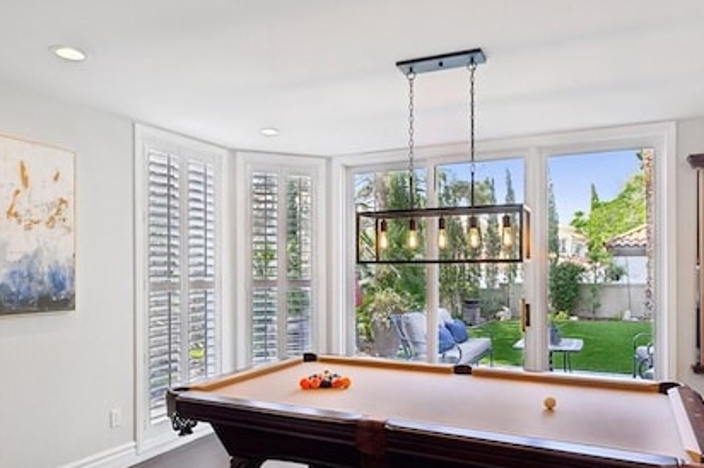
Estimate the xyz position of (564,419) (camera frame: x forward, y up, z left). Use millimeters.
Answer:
(2171, -796, -912)

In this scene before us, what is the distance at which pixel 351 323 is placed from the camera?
5.18 meters

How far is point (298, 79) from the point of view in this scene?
125 inches

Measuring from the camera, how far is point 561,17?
2.35m

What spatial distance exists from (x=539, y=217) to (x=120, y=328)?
11.1 feet

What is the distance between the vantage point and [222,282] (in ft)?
15.7

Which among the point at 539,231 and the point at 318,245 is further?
the point at 318,245

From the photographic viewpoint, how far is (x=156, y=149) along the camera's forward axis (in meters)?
4.27

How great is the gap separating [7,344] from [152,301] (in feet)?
3.54

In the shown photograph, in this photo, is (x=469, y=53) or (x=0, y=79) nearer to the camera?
(x=469, y=53)

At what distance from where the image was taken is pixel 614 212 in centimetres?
415

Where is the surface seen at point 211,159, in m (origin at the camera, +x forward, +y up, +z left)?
(4.78, 0.64, 1.23)

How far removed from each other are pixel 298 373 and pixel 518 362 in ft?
6.83

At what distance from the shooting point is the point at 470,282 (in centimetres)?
468

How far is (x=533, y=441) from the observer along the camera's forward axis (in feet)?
5.90

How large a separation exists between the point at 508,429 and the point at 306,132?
2980 mm

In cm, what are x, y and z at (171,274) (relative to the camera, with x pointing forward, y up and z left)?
(431, -33, 144)

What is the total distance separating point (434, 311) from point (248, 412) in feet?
8.99

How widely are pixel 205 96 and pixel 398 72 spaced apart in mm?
1287

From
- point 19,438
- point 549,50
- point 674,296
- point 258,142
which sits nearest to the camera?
point 549,50

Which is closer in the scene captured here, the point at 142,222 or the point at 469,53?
the point at 469,53

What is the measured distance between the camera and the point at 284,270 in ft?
16.5

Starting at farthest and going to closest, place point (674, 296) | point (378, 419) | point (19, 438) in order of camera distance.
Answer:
point (674, 296)
point (19, 438)
point (378, 419)
